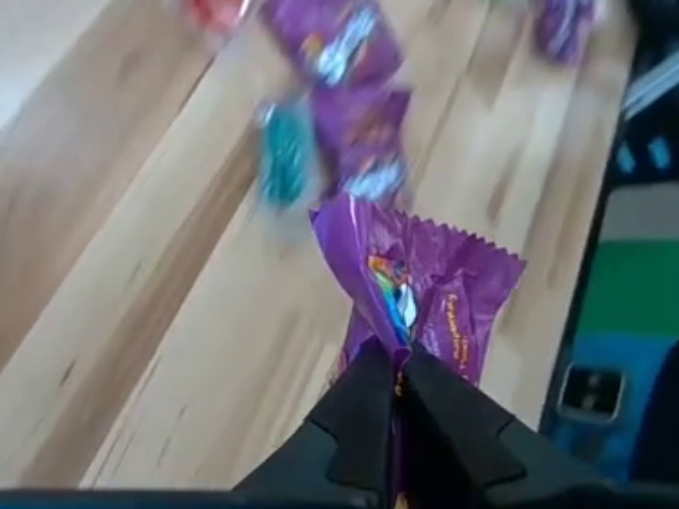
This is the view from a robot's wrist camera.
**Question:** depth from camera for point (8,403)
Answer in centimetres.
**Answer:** 18.6 centimetres.

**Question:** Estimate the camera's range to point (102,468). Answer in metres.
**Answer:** 0.207 metres.

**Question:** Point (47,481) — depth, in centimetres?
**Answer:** 19.4 centimetres.

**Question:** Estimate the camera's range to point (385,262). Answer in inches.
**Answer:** 4.4 inches.

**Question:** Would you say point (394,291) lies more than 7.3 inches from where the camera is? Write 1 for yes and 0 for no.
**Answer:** 0

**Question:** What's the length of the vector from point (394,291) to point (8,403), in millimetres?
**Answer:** 146 millimetres.

